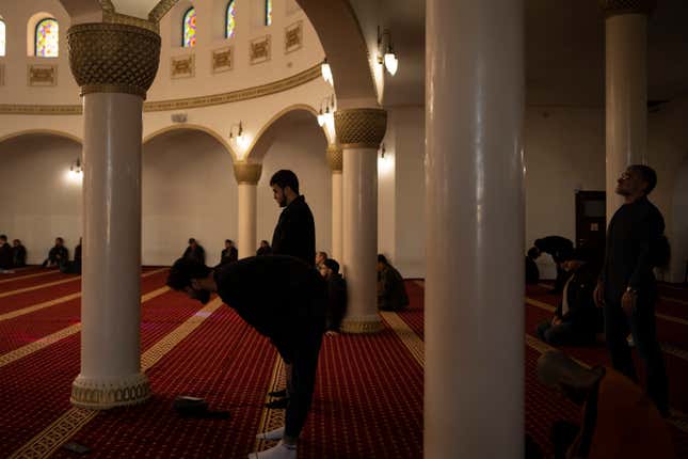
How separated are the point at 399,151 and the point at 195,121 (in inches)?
169

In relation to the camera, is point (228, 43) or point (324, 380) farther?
point (228, 43)

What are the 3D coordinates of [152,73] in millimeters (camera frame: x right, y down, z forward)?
(-1213, -987, 4020)

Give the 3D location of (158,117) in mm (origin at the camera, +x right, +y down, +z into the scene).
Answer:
(-3911, -2349, 13406)

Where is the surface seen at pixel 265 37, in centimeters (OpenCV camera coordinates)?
(-147, -356, 1183)

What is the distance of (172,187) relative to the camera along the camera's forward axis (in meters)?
15.8

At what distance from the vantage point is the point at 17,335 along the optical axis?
612 cm

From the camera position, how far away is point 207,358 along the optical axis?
5.17 metres

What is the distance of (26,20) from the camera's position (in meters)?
14.1

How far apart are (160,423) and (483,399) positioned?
2164 mm

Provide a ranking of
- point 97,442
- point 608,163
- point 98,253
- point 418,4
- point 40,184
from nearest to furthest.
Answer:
point 97,442
point 98,253
point 608,163
point 418,4
point 40,184

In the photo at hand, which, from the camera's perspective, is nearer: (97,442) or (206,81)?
(97,442)

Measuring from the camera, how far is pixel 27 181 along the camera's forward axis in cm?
1608

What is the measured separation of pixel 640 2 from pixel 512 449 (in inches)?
183

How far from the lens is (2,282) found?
11727 millimetres

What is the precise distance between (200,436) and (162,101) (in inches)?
442

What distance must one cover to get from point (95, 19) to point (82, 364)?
209cm

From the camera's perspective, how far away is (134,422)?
3.47 meters

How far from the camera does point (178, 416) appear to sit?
3.56 meters

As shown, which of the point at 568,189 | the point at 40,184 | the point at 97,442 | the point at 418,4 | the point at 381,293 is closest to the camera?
the point at 97,442

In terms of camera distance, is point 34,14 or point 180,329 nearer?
point 180,329

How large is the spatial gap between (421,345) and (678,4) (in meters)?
4.34

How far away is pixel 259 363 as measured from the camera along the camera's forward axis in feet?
16.2
